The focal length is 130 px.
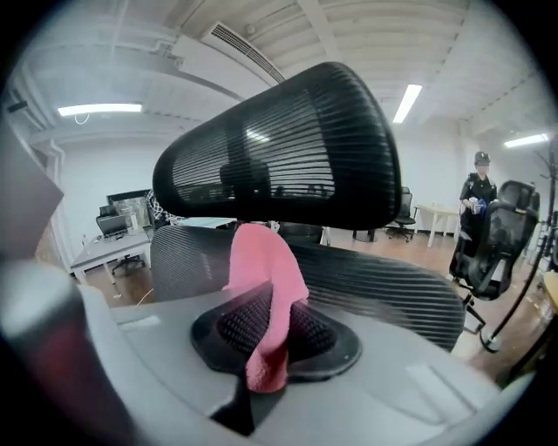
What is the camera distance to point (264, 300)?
0.305 ft

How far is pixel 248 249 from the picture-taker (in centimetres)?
11.5

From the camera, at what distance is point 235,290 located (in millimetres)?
86

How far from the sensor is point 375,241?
2332 millimetres

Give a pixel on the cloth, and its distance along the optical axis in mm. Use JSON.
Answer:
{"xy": [261, 270], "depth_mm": 109}

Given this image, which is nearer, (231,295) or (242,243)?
(231,295)

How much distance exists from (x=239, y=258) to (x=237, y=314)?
0.181 feet

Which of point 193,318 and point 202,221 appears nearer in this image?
point 193,318

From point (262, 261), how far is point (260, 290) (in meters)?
0.025

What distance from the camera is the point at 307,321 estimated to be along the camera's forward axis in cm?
7.5

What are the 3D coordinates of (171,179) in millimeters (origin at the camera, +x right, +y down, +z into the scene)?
(-188, -71, 187)

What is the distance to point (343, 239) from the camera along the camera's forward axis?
2.630 m

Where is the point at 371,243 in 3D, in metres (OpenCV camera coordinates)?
(1.858, 0.481, 2.296)

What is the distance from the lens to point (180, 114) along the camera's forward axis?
6.751 ft

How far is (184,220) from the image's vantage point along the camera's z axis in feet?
5.308

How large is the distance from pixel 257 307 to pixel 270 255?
0.042 metres

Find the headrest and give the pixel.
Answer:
(287, 147)

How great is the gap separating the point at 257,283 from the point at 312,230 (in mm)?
1377
